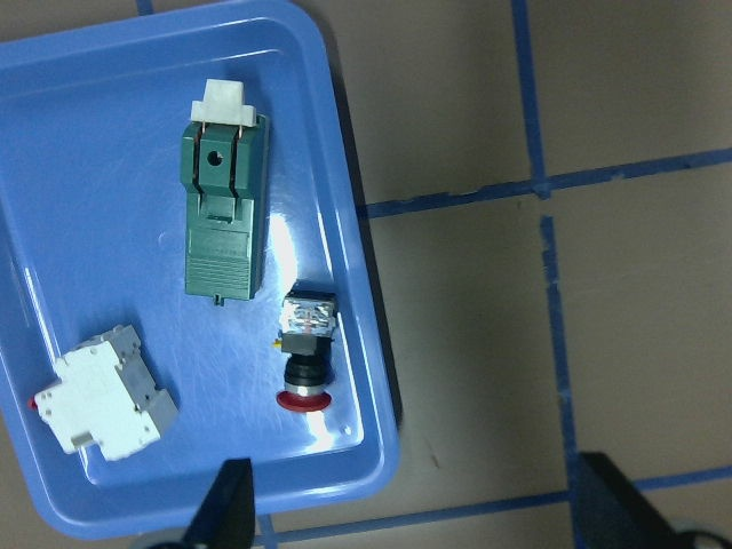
Prompt: Quick one: depth of the point at [148, 292]? A rough figure will do. Answer in a sentence.
Response: Measured from the camera, the point at [148, 292] is 374 mm away.

Prompt: Measure how far the point at [454, 348] and the point at [215, 403] are from each other. A rough figure will do. Answer in a sentence.
Response: The point at [215, 403] lies at a distance from the point at [454, 348] of about 180 mm.

Prompt: dist the point at [148, 292] to the point at [440, 122]? A rough figure will do. Answer in a sentence.
Response: The straight-line distance between the point at [148, 292] and the point at [440, 122] is 234 mm.

Prompt: The point at [414, 267] and the point at [201, 256]: distance? A rough figure will do. Answer in a sentence.
Response: The 3D distance between the point at [414, 267] and the point at [201, 256] comes to 143 mm.

Prompt: Give the depth of the point at [454, 348] relative to the camera. A rough figure will do. Answer in a sentence.
Response: In camera coordinates, the point at [454, 348] has a depth of 385 mm.

